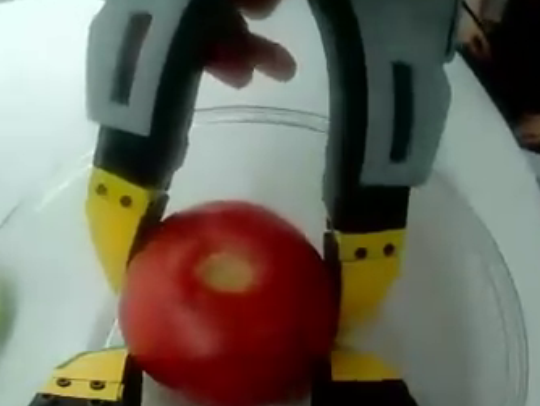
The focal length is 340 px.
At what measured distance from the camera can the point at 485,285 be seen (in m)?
0.160

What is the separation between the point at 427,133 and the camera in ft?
0.282

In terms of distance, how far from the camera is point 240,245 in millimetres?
105

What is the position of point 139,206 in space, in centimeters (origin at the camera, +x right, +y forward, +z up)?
(-4.0, 10.1, -0.1)

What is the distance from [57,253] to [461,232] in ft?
0.752

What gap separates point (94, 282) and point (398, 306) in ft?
0.484

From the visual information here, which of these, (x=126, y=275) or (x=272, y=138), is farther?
(x=272, y=138)

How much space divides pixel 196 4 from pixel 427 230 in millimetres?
164

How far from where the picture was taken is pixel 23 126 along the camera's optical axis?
0.224 m

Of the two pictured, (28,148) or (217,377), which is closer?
(217,377)

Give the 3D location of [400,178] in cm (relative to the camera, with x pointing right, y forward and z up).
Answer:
(3.7, 9.3, 0.7)

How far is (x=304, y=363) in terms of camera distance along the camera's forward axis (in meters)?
0.091

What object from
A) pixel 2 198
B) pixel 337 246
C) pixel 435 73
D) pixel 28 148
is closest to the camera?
pixel 435 73

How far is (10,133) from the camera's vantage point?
21.8cm

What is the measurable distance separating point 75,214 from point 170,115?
11.7cm

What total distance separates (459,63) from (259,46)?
337mm

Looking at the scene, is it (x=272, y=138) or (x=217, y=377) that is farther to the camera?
(x=272, y=138)

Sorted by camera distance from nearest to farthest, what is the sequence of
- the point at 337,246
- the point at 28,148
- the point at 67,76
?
1. the point at 337,246
2. the point at 28,148
3. the point at 67,76

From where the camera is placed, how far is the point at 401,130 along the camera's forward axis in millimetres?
86

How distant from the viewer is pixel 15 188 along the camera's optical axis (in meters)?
0.181

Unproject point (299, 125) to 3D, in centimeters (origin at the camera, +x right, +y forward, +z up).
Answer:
(2.1, 23.1, 5.3)

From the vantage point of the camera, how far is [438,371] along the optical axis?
5.15 inches

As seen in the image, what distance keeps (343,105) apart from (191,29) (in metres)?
0.045
